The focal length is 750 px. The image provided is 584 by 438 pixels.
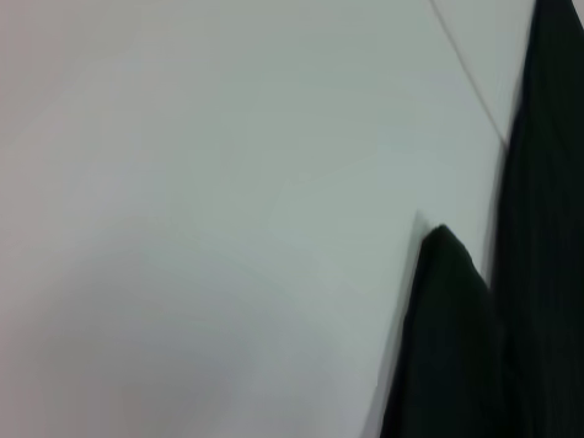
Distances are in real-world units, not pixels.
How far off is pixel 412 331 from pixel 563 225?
0.210m

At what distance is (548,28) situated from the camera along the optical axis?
52.2 centimetres

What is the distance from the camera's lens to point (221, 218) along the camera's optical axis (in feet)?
0.642

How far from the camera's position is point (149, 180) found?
0.177 m

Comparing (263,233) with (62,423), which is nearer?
(62,423)

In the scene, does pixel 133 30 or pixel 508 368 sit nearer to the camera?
pixel 133 30

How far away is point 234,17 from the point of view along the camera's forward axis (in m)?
0.225

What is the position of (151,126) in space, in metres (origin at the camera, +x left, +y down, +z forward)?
(0.034, -0.023, 0.183)

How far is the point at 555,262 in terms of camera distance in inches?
15.96

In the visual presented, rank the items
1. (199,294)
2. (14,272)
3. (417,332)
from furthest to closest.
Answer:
1. (417,332)
2. (199,294)
3. (14,272)

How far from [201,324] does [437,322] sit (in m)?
0.118

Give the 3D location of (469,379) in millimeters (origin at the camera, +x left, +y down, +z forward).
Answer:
(-65, 59, 278)

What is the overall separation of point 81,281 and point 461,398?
0.166 m

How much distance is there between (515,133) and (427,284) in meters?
0.175

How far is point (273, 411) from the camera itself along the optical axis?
193 millimetres

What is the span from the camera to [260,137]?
0.220 meters

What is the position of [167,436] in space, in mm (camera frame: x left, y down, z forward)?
(27, 47, 162)

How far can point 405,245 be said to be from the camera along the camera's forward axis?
0.917 ft

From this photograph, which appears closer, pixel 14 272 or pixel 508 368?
pixel 14 272

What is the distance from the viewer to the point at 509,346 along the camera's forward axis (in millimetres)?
315

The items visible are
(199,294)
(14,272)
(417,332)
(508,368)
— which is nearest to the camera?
(14,272)

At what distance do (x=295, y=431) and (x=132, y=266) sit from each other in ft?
0.217

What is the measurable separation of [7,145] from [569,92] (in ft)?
1.484
